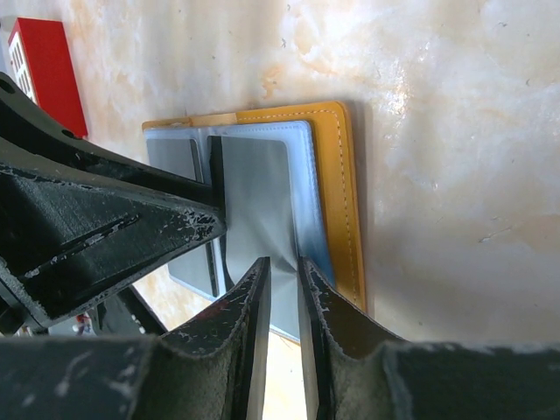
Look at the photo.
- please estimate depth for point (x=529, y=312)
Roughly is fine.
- Around 96 mm.
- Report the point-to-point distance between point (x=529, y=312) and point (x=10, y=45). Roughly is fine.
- Roughly 421 mm.
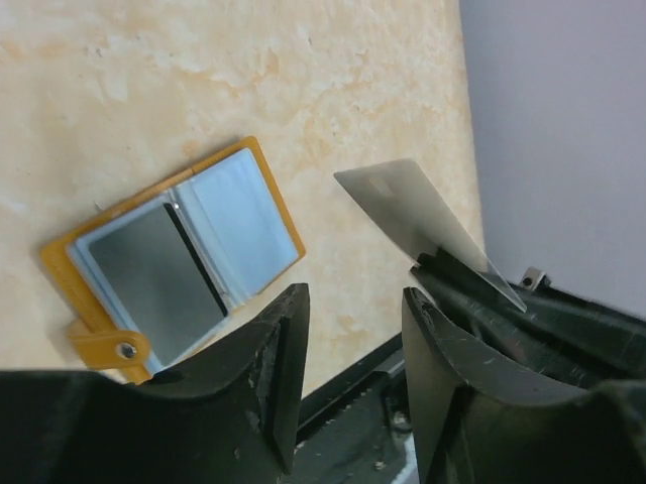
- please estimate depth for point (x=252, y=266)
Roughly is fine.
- Around 317 mm.
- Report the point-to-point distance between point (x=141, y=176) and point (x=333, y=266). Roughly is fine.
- Roughly 191 mm.
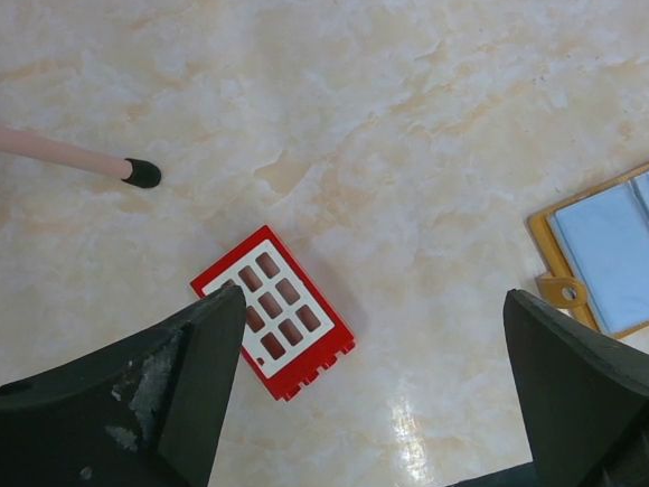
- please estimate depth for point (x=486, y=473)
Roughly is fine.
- Around 320 mm.
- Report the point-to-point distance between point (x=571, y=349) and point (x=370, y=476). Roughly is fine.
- Roughly 272 mm.
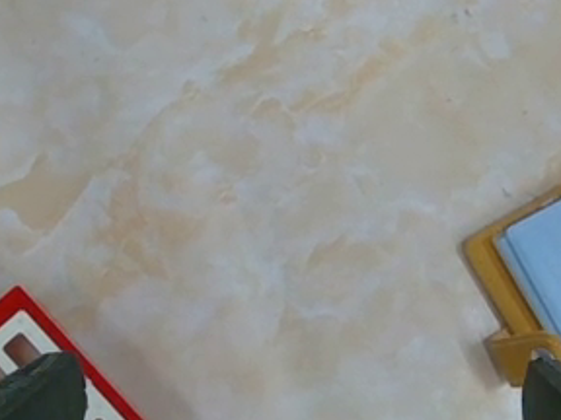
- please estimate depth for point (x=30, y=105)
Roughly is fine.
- Around 370 mm.
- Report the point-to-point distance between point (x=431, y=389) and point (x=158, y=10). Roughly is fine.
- Roughly 207 mm.
